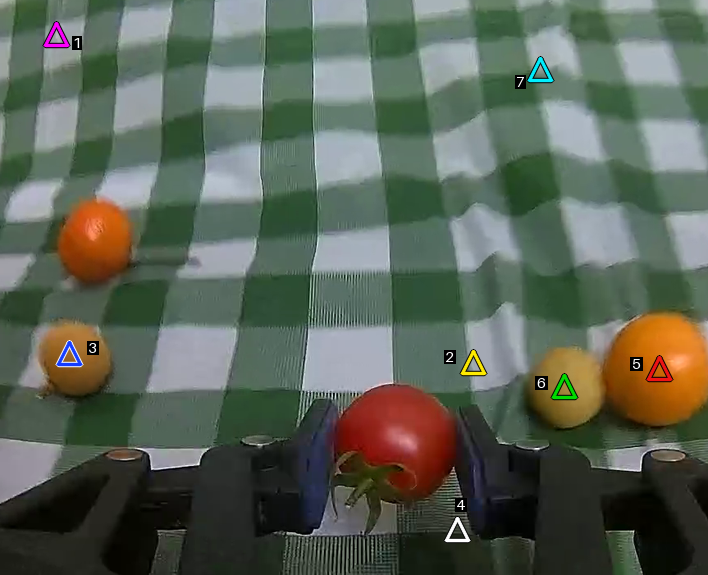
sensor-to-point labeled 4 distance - 7 in
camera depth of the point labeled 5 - 7 in
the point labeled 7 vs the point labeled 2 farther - The point labeled 7
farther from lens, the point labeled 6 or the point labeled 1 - The point labeled 1
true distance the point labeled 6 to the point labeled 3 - 7 in
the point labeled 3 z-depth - 8 in
